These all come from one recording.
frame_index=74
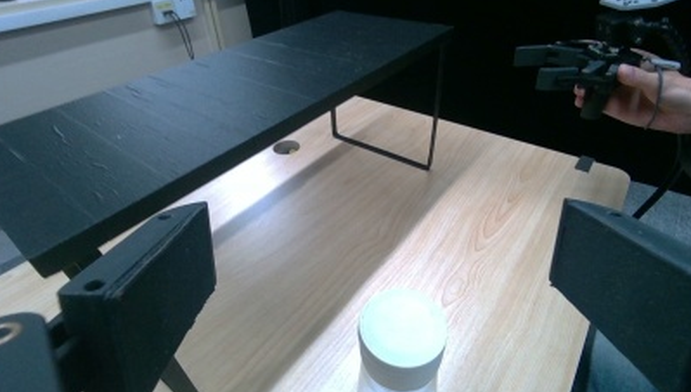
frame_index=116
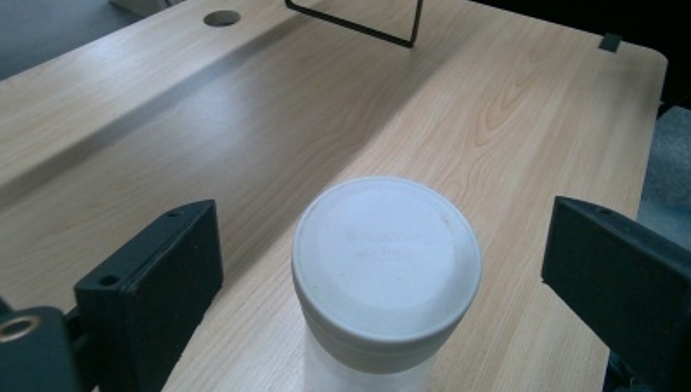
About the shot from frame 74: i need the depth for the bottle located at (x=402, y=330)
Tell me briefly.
9.0 in, roughly.
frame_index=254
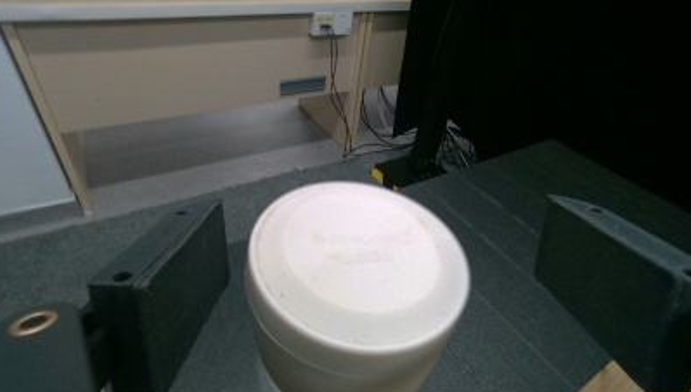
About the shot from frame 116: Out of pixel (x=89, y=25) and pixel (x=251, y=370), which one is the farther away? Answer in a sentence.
I think pixel (x=89, y=25).
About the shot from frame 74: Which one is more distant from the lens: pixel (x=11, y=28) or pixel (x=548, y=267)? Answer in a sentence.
That would be pixel (x=11, y=28).
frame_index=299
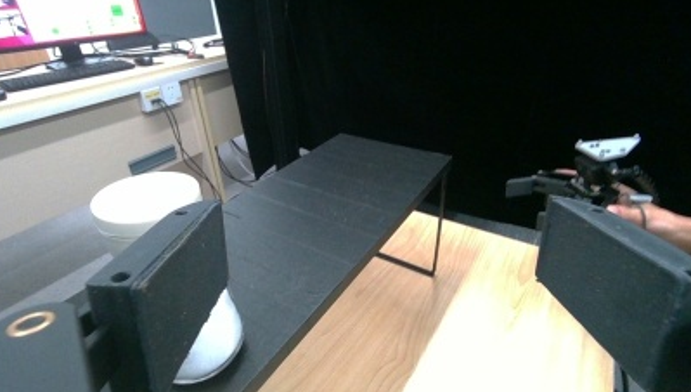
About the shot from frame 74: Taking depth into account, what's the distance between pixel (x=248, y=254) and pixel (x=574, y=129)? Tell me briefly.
Around 46.5 in, point to point.
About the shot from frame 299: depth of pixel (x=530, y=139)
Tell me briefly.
Approximately 49.2 in.
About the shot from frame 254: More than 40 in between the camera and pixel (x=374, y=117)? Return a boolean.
true
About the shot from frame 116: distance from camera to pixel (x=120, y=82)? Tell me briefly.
Depth: 16.0 in.
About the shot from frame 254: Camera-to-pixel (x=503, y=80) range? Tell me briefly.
About 55.0 in.
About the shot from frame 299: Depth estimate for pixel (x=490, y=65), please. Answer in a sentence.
The camera is 47.3 in from pixel (x=490, y=65).
